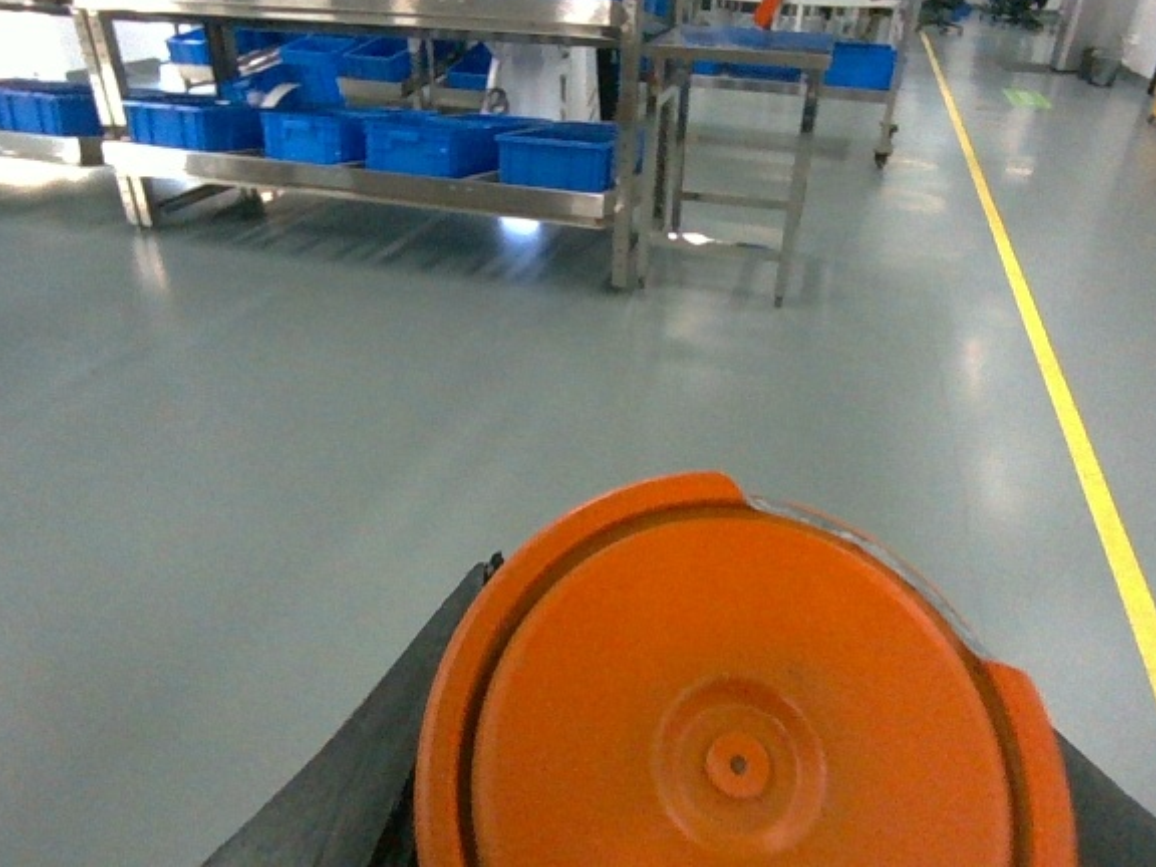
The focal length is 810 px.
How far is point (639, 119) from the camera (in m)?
2.484
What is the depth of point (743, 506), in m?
0.070
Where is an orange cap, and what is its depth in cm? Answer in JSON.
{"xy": [741, 697], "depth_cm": 6.7}
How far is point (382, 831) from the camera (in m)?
0.061
